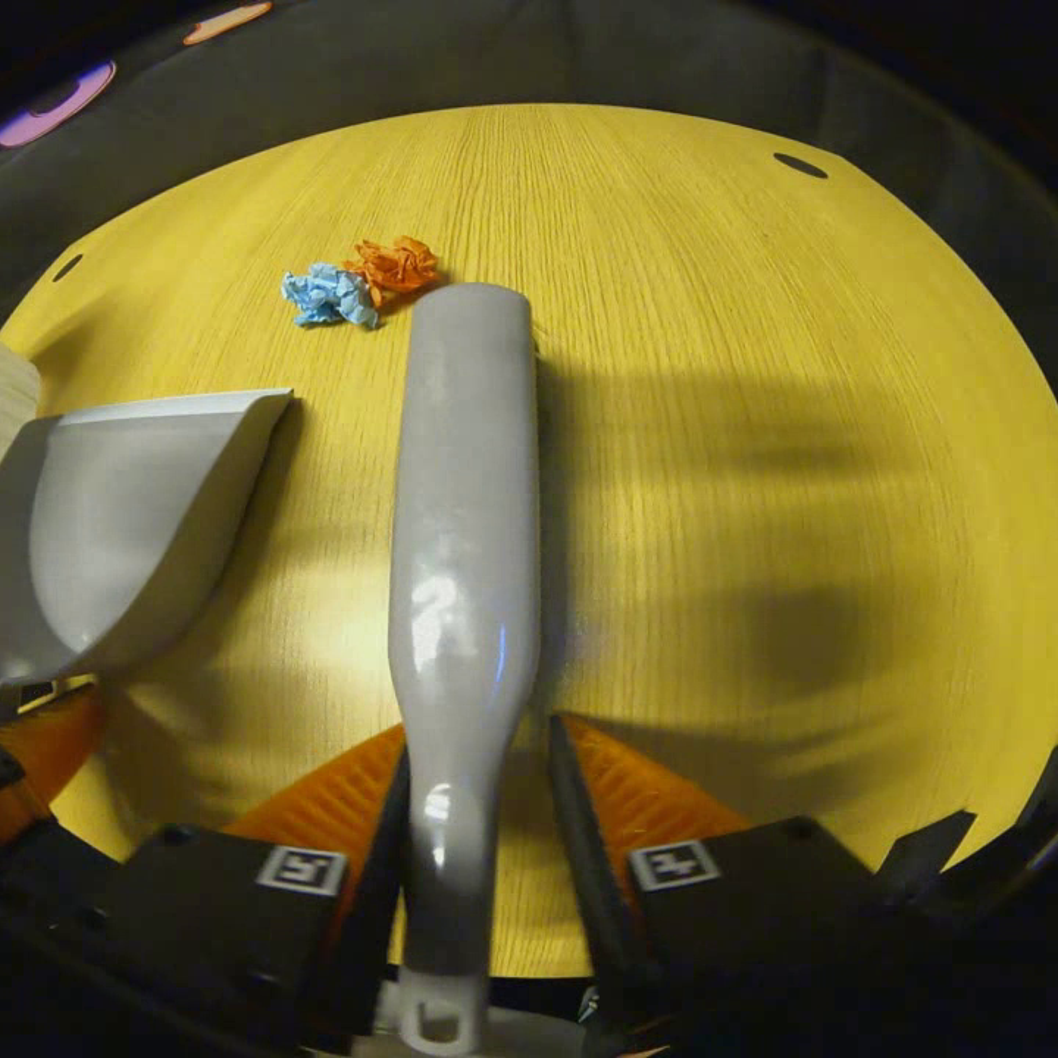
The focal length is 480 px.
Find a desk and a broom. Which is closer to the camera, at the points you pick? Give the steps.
Desk: at (791, 441), depth ≈ 15.2 cm
Broom: at (465, 559), depth ≈ 11.1 cm
Depths: 11.1 < 15.2
Closer: broom
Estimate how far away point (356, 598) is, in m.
0.17
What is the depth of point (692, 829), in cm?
8.0
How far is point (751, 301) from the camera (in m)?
0.16
